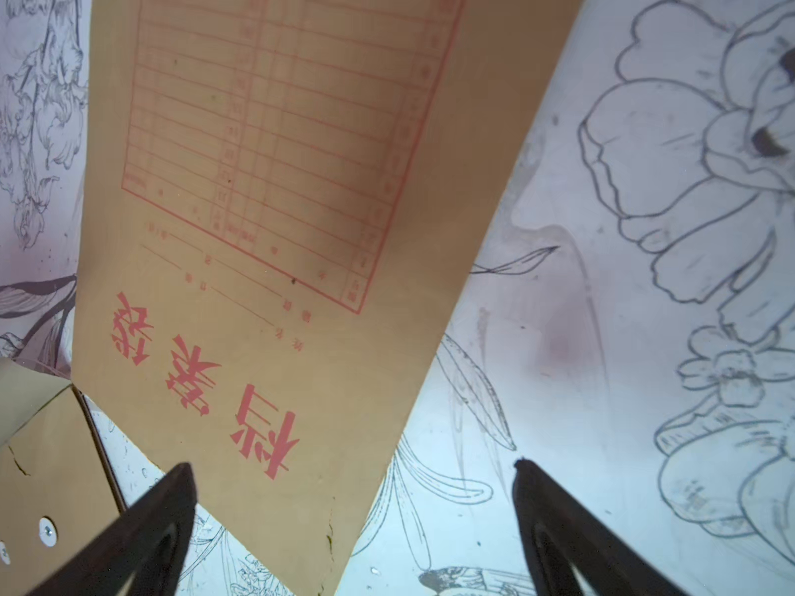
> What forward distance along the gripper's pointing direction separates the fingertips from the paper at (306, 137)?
10.2 centimeters.
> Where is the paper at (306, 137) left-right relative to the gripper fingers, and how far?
I'd say 2.2 centimeters left.
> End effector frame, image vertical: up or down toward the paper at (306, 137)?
That's a move up.
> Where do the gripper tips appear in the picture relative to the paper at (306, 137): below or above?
In the picture, the gripper tips are below the paper at (306, 137).
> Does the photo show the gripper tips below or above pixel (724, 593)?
In the photo, the gripper tips are above pixel (724, 593).
